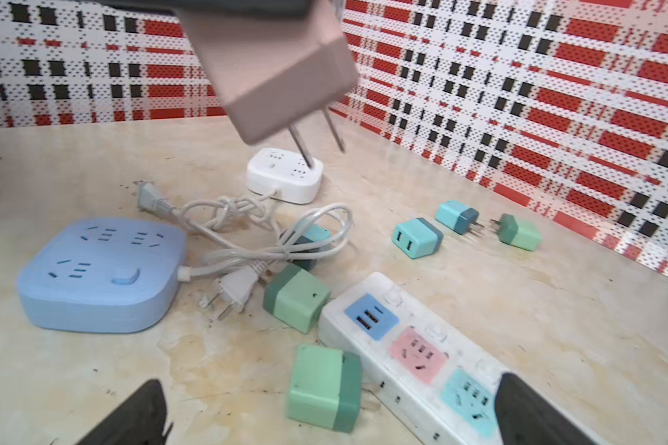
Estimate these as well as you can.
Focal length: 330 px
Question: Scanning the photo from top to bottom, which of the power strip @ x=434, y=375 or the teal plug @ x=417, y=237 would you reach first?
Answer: The teal plug.

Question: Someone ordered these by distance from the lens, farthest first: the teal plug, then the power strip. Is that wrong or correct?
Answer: Correct.

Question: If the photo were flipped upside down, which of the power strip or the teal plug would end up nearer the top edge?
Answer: The power strip.

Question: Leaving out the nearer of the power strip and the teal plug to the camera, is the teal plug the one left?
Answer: Yes.

